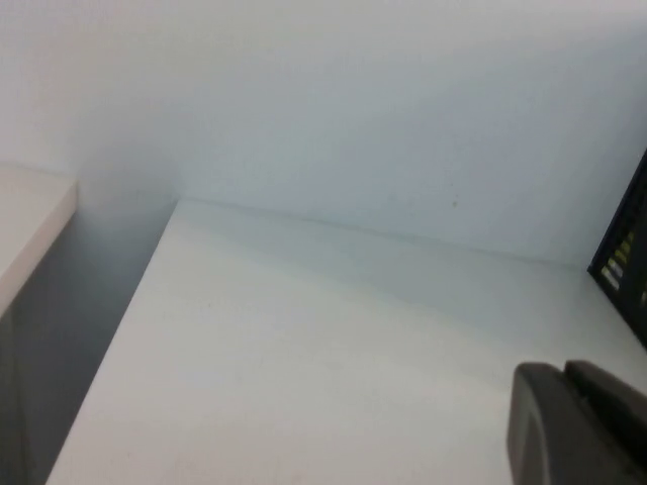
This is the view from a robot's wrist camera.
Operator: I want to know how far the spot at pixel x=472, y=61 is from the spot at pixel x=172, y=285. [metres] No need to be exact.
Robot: 0.31 metres
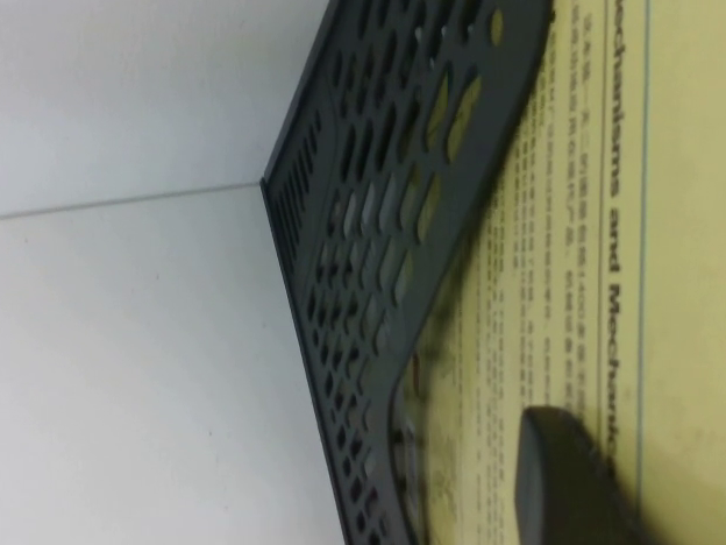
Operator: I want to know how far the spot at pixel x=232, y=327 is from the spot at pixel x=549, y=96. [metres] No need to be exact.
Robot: 0.28 metres
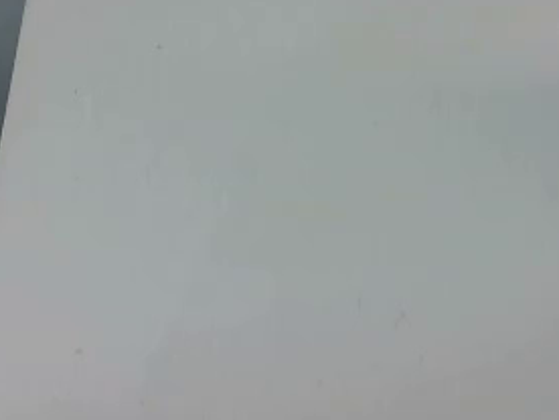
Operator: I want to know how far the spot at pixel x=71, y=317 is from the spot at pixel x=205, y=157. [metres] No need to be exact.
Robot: 0.07 metres
